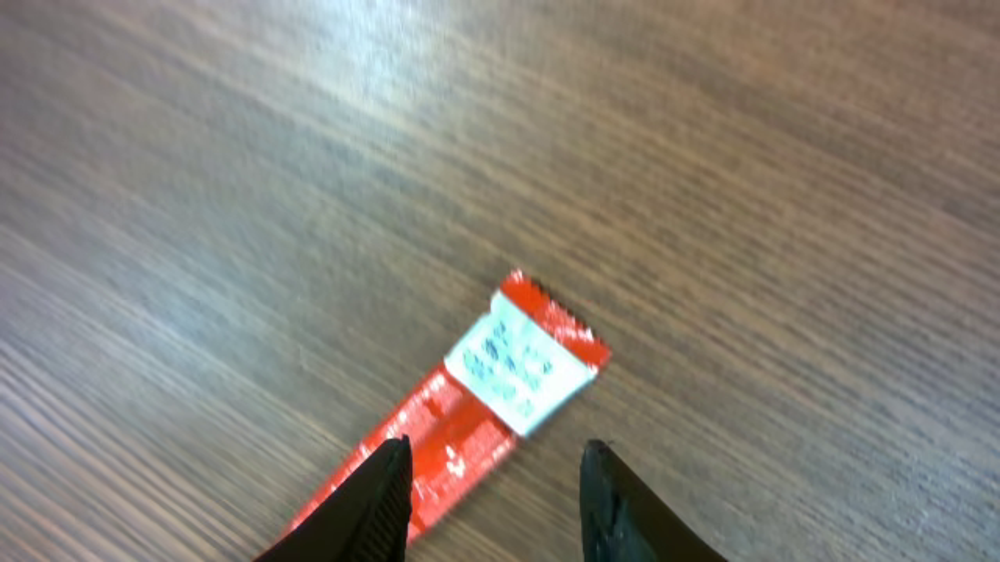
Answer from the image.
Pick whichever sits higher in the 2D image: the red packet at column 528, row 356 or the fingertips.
The red packet at column 528, row 356
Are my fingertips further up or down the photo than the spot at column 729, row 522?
Up
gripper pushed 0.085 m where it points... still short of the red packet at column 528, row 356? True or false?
False
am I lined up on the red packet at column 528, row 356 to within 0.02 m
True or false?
True
